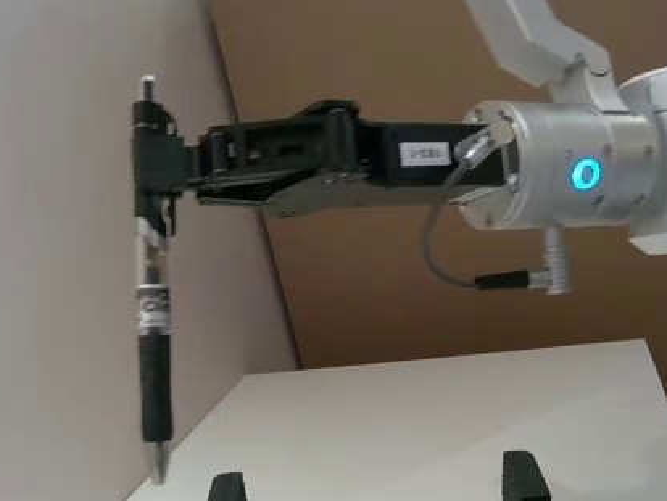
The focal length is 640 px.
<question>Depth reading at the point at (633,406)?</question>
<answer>60.1 cm</answer>
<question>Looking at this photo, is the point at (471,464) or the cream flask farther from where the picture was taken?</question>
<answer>No cream flask in view, so I can't say.</answer>
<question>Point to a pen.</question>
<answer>(153,292)</answer>
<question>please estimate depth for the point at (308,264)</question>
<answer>91.4 cm</answer>
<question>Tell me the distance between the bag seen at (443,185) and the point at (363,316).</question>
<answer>The camera can't see the bag from here.</answer>
